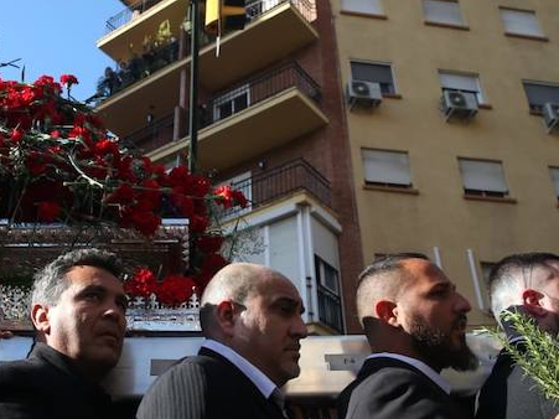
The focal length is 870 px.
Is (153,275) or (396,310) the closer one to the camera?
(396,310)

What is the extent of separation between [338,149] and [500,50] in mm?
5714

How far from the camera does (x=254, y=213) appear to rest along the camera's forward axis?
1775 centimetres

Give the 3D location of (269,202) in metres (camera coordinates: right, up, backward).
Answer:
(-0.21, 0.14, -17.83)

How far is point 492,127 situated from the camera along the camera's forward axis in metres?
20.6

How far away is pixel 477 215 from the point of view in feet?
61.8

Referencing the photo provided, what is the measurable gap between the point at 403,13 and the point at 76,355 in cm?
2089

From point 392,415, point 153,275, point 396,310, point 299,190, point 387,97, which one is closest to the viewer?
point 392,415

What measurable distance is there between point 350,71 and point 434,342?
60.1 ft

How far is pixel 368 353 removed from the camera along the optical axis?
11.7 feet

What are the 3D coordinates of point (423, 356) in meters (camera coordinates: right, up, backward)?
(0.52, -0.53, -3.27)

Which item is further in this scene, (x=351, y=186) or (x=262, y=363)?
(x=351, y=186)

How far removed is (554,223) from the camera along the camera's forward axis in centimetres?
1901

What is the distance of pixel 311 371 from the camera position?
352cm

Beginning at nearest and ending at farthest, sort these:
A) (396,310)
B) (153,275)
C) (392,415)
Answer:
(392,415) < (396,310) < (153,275)

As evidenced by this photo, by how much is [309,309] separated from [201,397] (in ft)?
44.6

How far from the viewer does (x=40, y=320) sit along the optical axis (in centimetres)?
308

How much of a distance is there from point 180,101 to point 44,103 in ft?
56.8

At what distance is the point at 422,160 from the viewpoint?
1967 centimetres

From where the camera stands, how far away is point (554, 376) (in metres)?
2.84

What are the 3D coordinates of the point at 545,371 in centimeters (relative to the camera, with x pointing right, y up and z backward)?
(82, -50, -283)

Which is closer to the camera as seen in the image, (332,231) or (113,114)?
(332,231)

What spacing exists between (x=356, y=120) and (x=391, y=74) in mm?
2022
